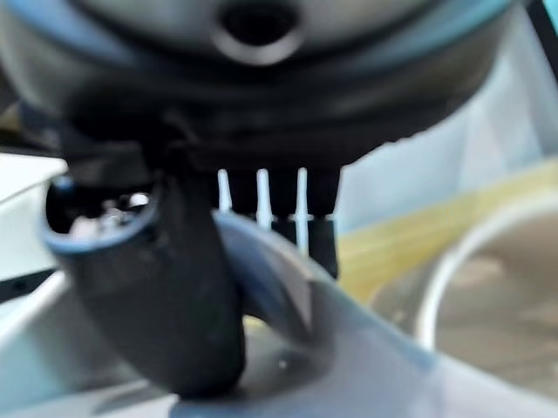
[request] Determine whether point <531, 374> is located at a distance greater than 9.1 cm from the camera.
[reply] yes
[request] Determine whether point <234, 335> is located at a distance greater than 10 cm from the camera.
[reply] no
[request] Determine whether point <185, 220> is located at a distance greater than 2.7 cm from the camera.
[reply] yes
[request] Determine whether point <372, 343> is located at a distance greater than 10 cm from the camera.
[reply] no
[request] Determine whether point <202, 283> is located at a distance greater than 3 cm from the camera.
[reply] yes
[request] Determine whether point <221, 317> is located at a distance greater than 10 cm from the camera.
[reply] no
